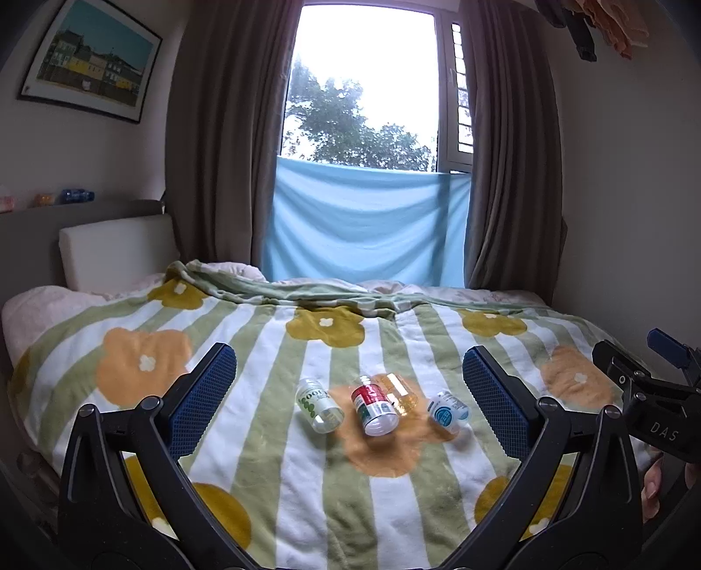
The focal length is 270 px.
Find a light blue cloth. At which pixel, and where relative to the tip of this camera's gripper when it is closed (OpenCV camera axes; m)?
(368,224), offset (0.096, -0.263, 1.245)

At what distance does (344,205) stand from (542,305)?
1.12m

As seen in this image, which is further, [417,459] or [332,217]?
[332,217]

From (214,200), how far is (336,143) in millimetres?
686

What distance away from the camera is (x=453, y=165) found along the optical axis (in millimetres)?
1319

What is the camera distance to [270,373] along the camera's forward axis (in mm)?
576

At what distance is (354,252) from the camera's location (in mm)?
1400

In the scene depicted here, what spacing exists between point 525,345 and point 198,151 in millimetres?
1554

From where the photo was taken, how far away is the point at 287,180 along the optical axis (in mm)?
1304

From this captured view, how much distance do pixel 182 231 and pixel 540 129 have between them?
1.95m

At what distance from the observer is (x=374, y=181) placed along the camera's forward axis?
1.33m

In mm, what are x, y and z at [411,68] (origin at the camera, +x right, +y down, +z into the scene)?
(353, -1147, 1211)

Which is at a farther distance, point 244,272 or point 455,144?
point 455,144

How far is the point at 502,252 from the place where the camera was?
4.064 feet

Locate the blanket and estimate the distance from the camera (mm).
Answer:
[281, 491], 280 mm

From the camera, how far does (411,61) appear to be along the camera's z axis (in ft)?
3.93

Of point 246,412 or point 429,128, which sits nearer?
point 246,412

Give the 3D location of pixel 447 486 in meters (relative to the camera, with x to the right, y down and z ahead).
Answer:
(0.148, 0.331, 0.291)

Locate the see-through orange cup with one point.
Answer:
(401,391)

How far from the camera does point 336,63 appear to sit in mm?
1197
